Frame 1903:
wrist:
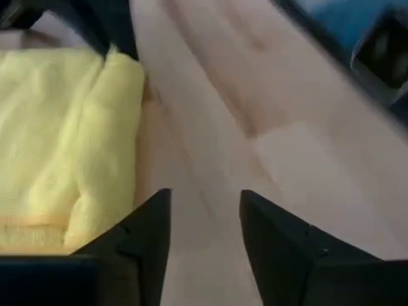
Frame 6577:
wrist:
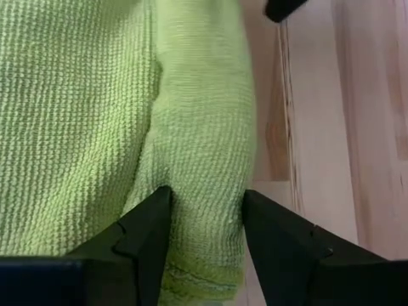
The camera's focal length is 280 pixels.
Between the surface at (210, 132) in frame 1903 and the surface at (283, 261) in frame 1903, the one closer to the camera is the surface at (283, 261) in frame 1903.
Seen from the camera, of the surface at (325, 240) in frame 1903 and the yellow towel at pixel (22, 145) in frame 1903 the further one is the yellow towel at pixel (22, 145) in frame 1903.
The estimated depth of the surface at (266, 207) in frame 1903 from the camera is 90 millimetres.
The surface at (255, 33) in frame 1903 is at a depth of 229 millimetres.
